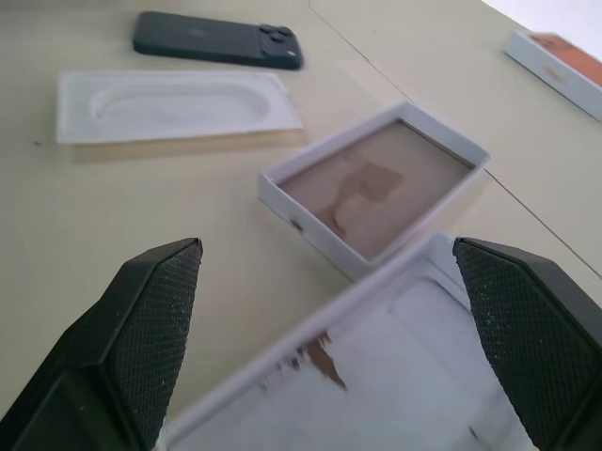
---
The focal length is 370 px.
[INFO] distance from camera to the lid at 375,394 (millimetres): 180
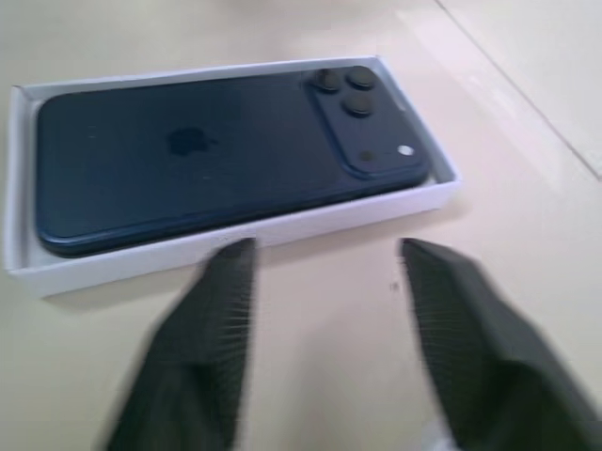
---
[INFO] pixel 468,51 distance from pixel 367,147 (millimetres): 163
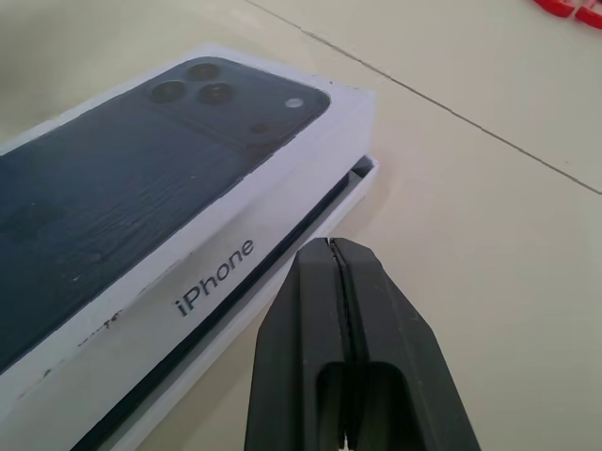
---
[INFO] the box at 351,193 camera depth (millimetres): 152
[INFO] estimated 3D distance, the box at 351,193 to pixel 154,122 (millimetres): 79
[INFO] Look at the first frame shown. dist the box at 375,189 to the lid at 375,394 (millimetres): 153
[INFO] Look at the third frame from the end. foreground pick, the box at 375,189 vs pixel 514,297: pixel 514,297
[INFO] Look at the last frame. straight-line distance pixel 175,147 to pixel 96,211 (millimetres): 34
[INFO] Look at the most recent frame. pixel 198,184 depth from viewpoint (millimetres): 108
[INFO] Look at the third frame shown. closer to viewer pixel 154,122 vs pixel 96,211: pixel 96,211
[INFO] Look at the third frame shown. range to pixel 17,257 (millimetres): 93
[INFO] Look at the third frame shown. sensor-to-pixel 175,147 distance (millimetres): 122
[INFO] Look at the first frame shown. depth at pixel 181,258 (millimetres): 86
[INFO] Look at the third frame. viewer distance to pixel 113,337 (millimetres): 85
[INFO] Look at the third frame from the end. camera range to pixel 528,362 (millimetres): 70
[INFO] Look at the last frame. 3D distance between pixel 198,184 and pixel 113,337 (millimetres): 47
